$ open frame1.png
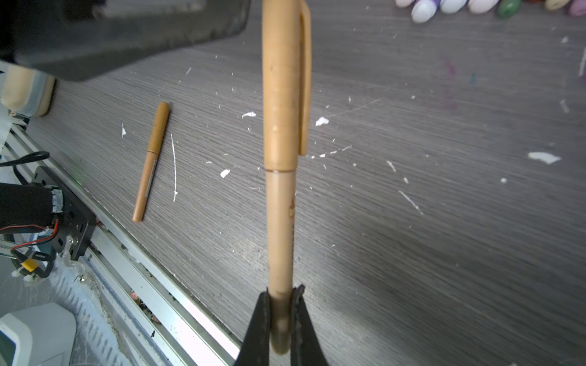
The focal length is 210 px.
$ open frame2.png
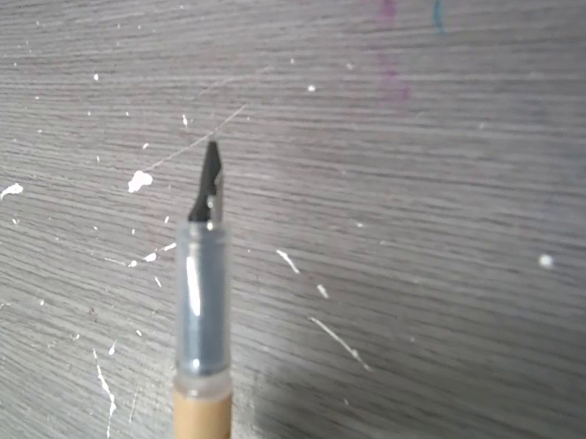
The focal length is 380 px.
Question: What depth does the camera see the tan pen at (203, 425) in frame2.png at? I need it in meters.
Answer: The tan pen at (203, 425) in frame2.png is at a depth of 0.068 m.

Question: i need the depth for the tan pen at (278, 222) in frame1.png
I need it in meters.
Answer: Measured from the camera, the tan pen at (278, 222) in frame1.png is 0.080 m away.

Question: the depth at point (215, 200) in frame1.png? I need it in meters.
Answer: Point (215, 200) in frame1.png sits 0.210 m from the camera.

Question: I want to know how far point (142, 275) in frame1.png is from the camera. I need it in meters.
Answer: Point (142, 275) in frame1.png lies at roughly 0.234 m from the camera.

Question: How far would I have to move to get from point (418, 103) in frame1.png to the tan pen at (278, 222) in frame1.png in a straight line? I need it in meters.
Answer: Measured in 3D, the distance from point (418, 103) in frame1.png to the tan pen at (278, 222) in frame1.png is 0.141 m.

